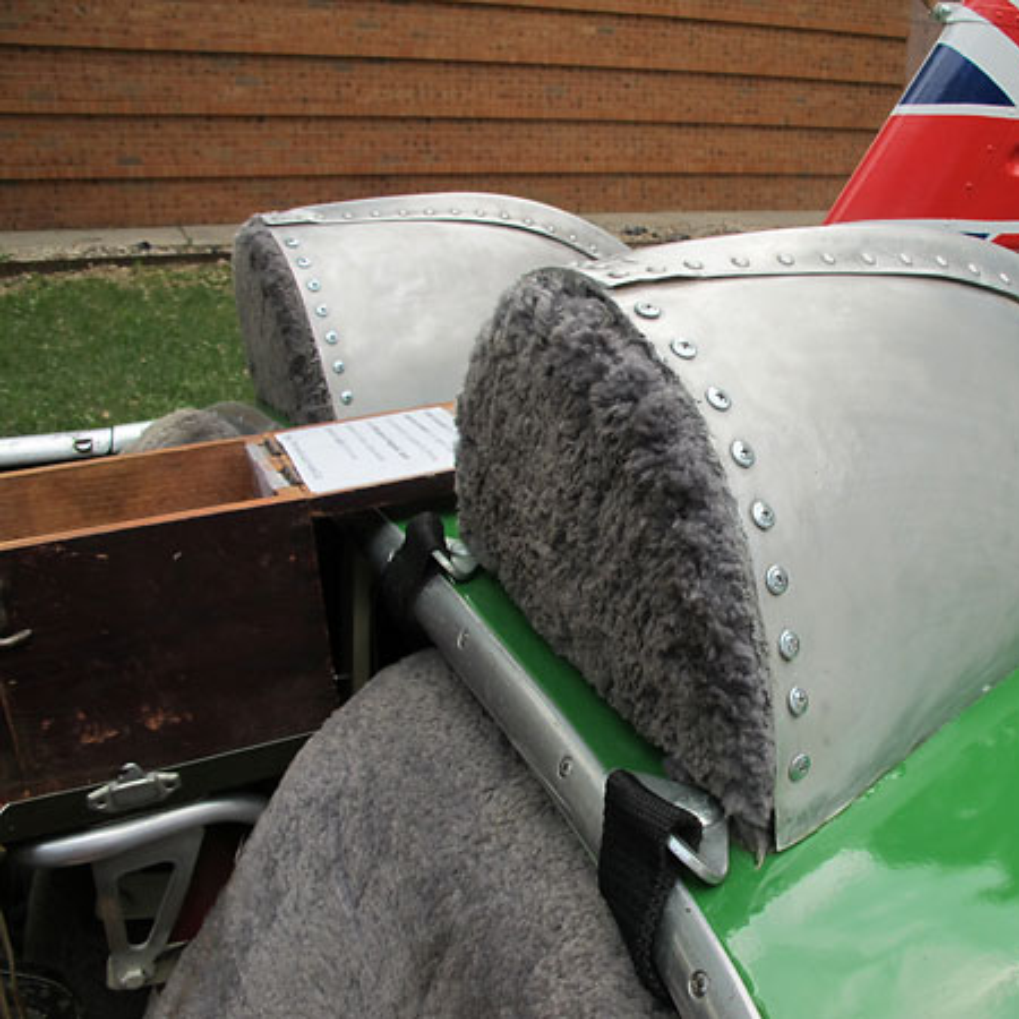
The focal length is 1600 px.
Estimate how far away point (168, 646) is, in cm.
115.6
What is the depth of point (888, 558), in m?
1.030
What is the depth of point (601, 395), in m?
0.997
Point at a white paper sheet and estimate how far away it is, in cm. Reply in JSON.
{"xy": [372, 449], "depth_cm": 136.7}
